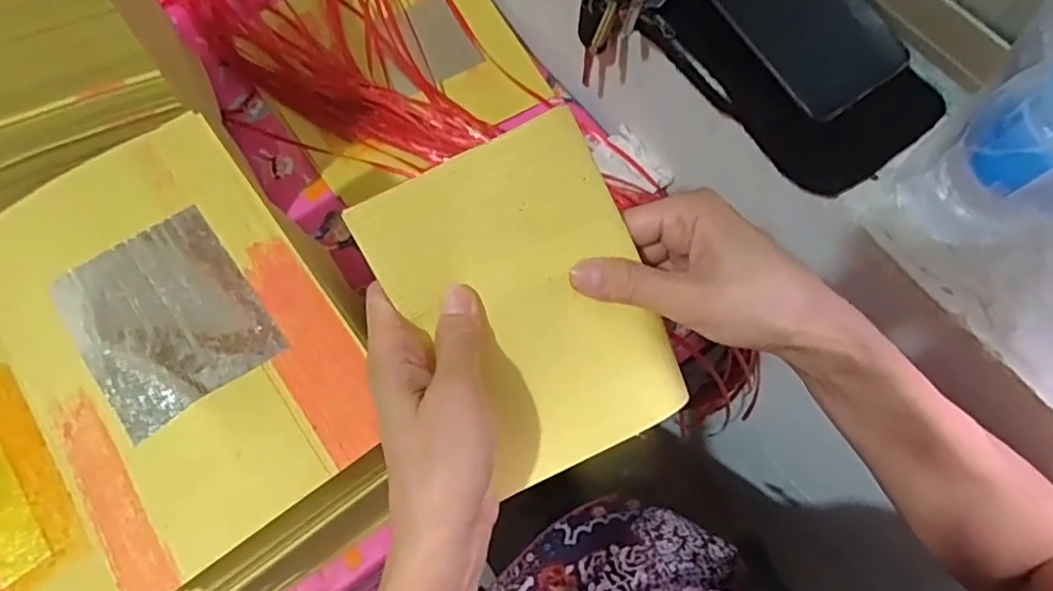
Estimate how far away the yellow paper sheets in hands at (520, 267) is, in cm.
29.1
